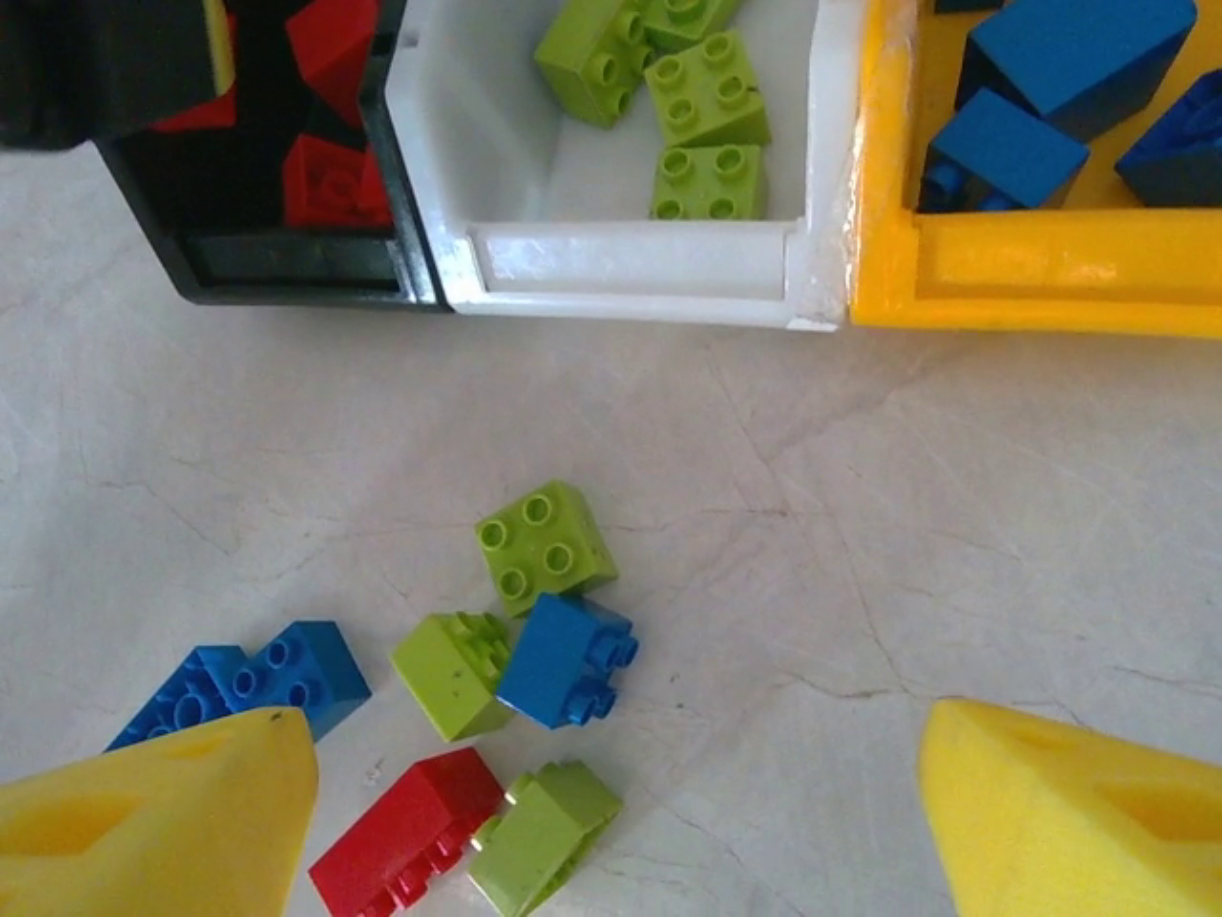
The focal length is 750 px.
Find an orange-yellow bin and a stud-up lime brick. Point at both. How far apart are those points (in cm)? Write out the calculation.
Orange-yellow bin: at (1100, 262), depth: about 16.6 cm
Stud-up lime brick: at (541, 545), depth: about 22.2 cm
Gap in the image plane: about 14.7 cm
Depth gap = 22.2 - 16.6 = 5.6 cm
Distance = sqrt(gap in the image plane^2 + depth gap^2) = sqrt(14.7^2 + 5.6^2) = 15.7 cm
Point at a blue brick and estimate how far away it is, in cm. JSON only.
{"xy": [575, 640], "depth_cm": 20.1}
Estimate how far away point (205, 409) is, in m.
0.309
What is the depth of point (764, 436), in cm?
22.6
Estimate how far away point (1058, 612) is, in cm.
19.0
